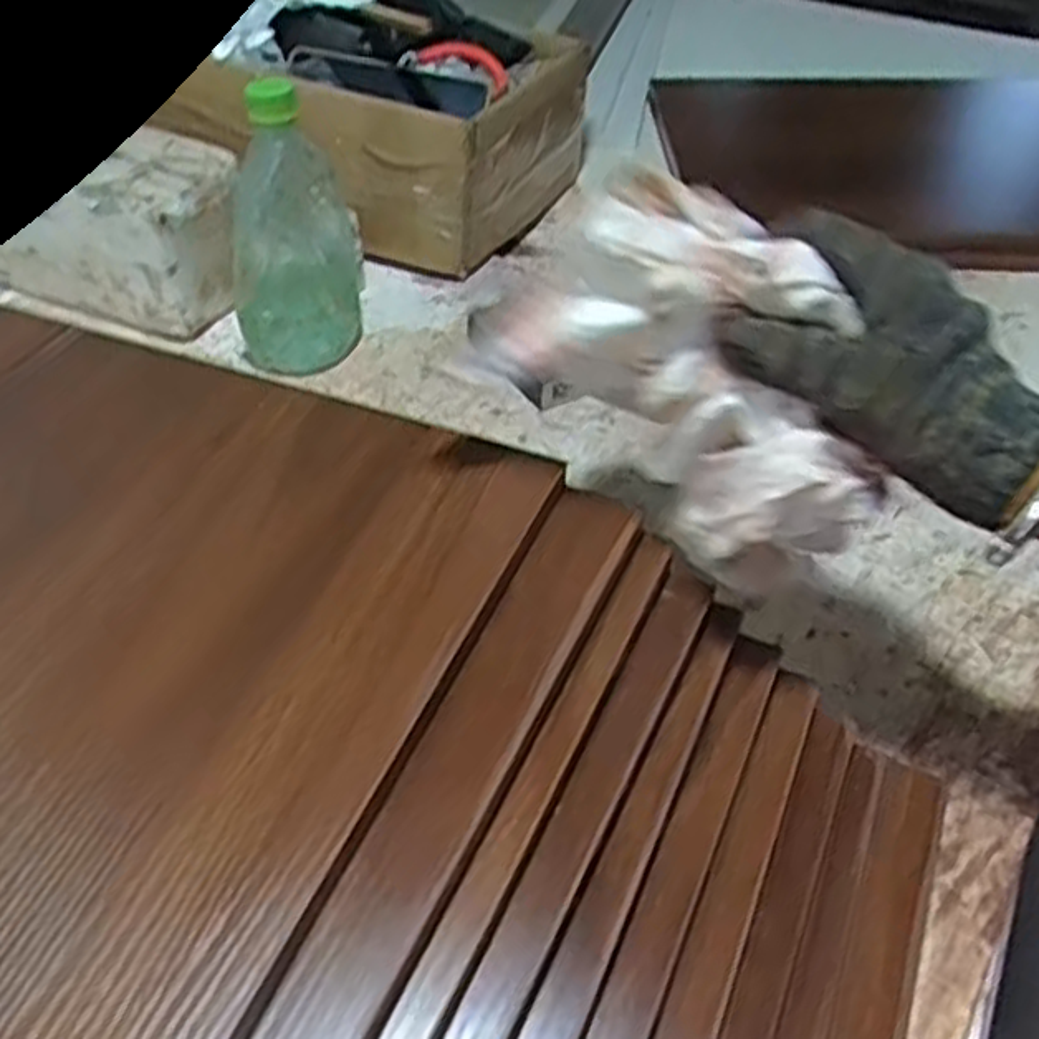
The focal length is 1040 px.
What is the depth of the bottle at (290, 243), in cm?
69.0
